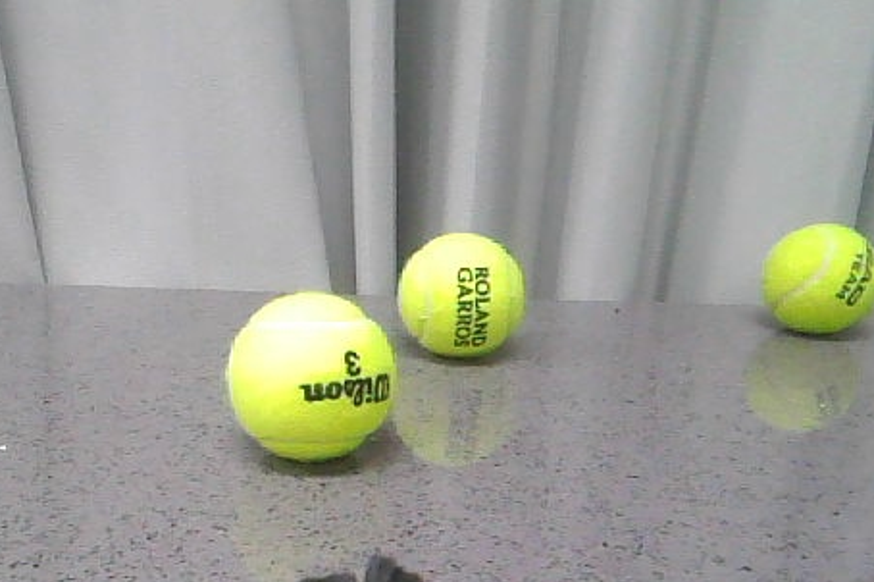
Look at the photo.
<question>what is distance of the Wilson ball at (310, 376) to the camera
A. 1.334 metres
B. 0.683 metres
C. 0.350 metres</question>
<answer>C.</answer>
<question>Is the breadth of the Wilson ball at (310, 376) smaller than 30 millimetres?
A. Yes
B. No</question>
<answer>B.</answer>
